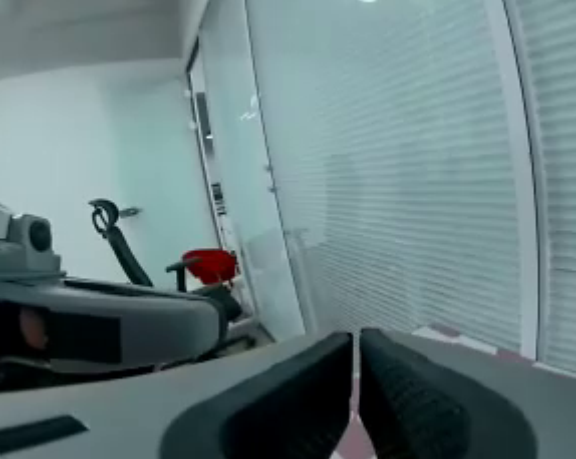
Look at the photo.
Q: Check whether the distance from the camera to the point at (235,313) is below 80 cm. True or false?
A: false
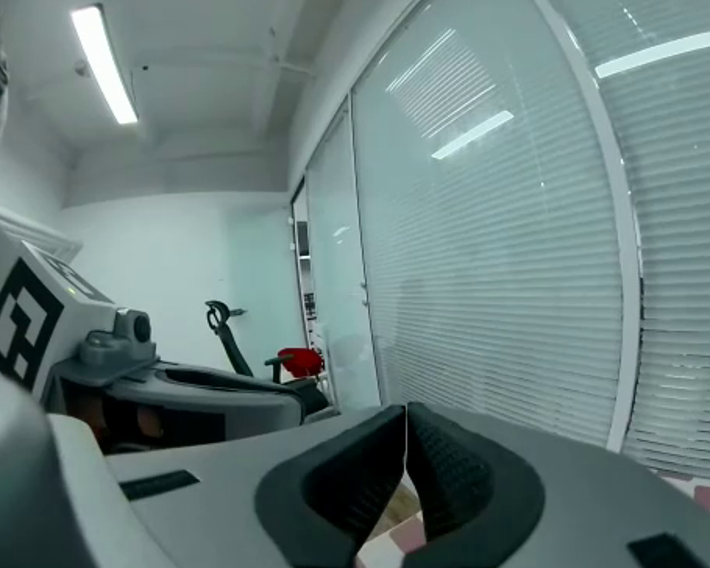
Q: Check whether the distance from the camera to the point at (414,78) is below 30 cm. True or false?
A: false
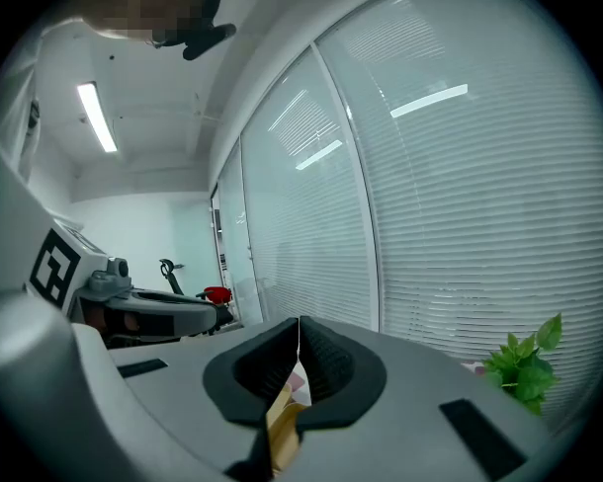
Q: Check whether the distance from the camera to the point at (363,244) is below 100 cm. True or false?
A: true
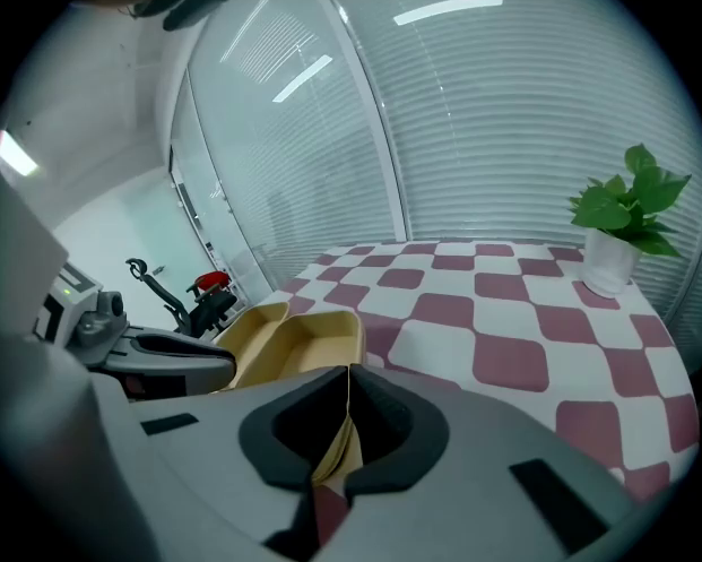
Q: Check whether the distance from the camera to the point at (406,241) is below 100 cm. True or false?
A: true
